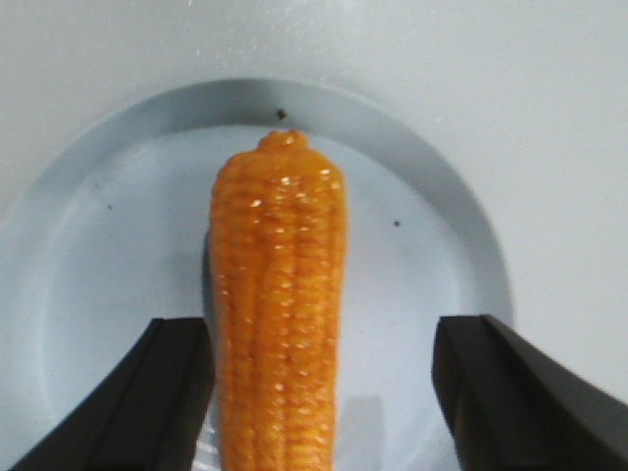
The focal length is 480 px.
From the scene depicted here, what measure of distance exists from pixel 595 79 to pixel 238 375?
0.587ft

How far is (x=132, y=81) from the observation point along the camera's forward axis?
0.172 meters

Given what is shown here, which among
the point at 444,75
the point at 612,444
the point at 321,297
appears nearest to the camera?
the point at 612,444

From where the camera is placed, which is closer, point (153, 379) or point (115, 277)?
point (153, 379)

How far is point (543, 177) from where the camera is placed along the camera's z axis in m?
0.195

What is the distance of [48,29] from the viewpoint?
167 millimetres

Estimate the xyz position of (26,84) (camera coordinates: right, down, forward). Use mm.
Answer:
(-97, -48, 167)

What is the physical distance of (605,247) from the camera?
20.0 cm

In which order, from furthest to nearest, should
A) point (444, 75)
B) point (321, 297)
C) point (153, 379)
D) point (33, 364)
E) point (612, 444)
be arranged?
1. point (444, 75)
2. point (33, 364)
3. point (321, 297)
4. point (153, 379)
5. point (612, 444)

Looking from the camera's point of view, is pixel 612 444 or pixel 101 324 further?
pixel 101 324

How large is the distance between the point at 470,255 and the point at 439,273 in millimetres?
14

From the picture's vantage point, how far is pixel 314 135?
182 mm

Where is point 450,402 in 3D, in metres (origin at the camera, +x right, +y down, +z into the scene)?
(0.029, 0.036, 0.099)

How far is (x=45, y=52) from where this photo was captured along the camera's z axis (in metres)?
0.168

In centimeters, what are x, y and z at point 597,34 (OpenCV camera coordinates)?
(11.5, -7.6, 19.6)

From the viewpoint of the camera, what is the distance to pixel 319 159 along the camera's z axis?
0.144m

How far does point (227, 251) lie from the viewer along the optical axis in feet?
0.464

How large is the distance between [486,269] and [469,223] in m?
0.018

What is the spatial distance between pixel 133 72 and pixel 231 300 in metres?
0.091

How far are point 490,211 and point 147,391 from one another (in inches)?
5.94

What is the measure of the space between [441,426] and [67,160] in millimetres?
171

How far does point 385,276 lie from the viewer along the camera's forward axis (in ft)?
0.614

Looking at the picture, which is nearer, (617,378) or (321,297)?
(321,297)
